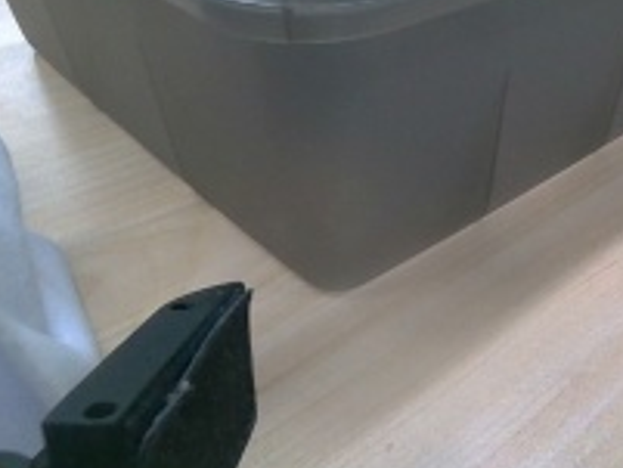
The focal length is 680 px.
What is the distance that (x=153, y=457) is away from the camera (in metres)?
0.070

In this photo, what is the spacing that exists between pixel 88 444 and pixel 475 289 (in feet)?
0.413

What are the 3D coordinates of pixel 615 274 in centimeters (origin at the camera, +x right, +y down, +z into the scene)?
(8.4, 1.1, 17.6)

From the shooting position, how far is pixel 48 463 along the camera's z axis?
0.072 meters

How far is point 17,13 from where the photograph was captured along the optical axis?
11.21 inches

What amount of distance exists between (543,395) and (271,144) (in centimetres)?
8.4

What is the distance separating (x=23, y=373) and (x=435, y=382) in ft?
0.277

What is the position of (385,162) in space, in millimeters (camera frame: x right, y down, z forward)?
(17, -16, 155)

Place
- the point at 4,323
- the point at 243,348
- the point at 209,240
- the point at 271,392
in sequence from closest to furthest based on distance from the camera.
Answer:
the point at 243,348
the point at 4,323
the point at 271,392
the point at 209,240

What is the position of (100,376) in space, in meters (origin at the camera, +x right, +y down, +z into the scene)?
(-0.022, 0.016, 0.077)

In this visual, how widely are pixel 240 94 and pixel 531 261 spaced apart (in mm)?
90

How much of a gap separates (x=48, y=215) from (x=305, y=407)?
106 millimetres

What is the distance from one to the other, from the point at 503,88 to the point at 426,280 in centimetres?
5.4

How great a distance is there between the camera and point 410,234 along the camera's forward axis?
0.178 metres

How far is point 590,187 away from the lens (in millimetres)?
205

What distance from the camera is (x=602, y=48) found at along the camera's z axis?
183mm

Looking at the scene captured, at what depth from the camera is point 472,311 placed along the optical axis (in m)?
0.170

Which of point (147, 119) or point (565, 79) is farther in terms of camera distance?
point (147, 119)

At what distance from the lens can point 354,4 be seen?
118mm

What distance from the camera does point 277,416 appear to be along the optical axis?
15.1 cm

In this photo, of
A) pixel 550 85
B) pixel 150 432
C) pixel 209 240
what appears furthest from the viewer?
pixel 209 240

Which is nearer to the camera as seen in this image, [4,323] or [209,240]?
[4,323]

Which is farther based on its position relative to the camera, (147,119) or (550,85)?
(147,119)
